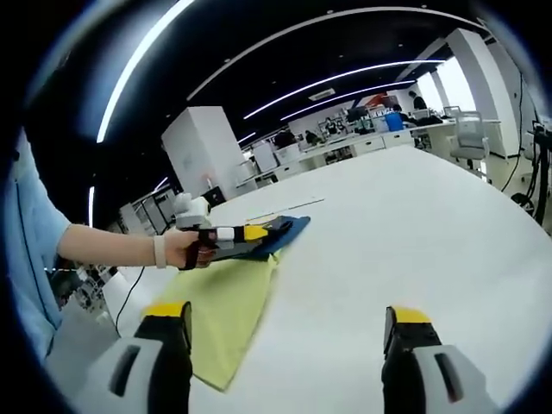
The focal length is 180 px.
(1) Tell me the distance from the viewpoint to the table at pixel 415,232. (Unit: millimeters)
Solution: It's 225 millimeters away.
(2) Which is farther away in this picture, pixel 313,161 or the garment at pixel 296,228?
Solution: Probably pixel 313,161.
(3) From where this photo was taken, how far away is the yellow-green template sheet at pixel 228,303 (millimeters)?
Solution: The camera is 254 millimeters from the yellow-green template sheet at pixel 228,303.
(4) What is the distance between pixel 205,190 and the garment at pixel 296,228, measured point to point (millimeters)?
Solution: They're about 2947 millimeters apart.
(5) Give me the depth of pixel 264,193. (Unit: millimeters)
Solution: Its depth is about 1010 millimeters.
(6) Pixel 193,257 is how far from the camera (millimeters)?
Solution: Roughly 314 millimeters.
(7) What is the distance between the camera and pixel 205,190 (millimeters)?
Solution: It's 2933 millimeters away.
